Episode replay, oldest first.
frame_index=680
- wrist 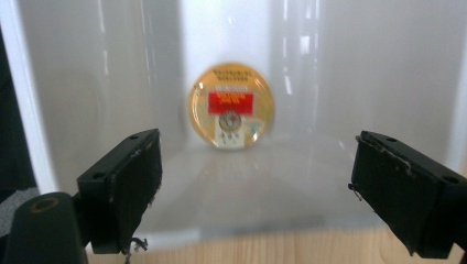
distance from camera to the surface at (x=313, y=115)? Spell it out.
Twenty-three centimetres.
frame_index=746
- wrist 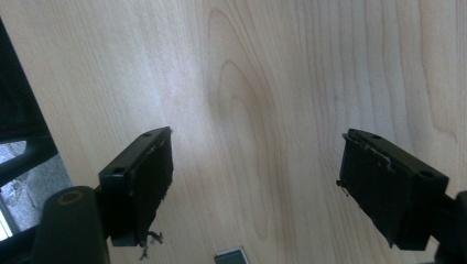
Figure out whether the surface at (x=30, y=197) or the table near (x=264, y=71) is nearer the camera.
The table near (x=264, y=71).
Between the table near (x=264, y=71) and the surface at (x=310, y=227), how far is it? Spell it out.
Eleven centimetres.
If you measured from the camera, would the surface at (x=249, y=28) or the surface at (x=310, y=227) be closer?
The surface at (x=249, y=28).
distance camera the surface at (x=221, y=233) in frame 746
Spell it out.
Seventeen centimetres.
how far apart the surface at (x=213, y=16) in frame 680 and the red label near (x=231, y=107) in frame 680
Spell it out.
Eight centimetres.
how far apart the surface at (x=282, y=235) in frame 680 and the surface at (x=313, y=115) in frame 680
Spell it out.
Thirteen centimetres.
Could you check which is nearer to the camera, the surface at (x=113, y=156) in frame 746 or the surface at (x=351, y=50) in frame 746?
The surface at (x=351, y=50) in frame 746.
